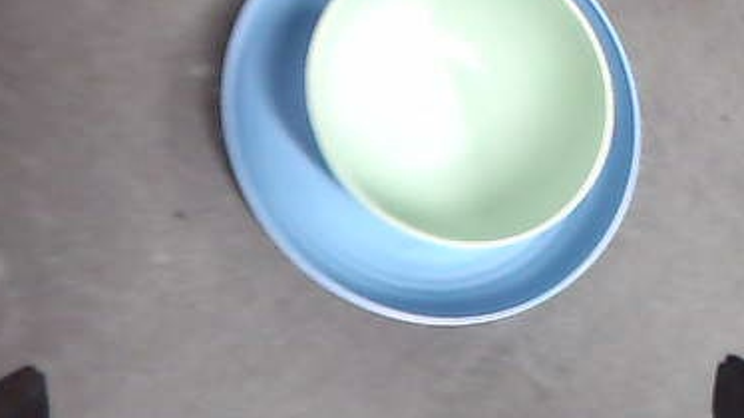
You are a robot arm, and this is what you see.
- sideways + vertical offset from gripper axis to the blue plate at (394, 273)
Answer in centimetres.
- right: 0.3 centimetres, then down: 12.0 centimetres
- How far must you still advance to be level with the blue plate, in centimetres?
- about 26.9 centimetres
